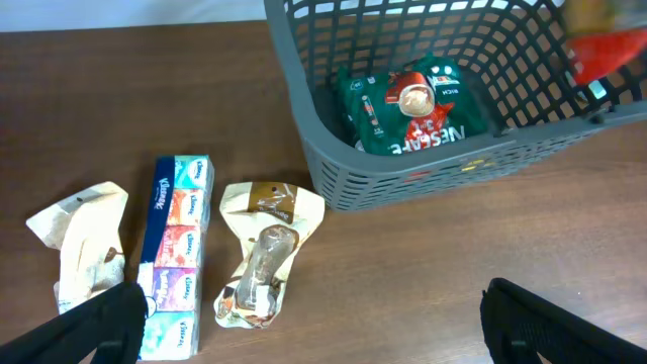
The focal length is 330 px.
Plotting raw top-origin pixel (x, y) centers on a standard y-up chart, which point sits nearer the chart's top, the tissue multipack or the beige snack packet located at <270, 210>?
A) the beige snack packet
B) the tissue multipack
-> B) the tissue multipack
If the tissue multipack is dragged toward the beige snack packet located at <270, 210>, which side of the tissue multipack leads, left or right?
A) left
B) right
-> B) right
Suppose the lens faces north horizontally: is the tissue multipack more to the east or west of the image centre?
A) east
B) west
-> B) west
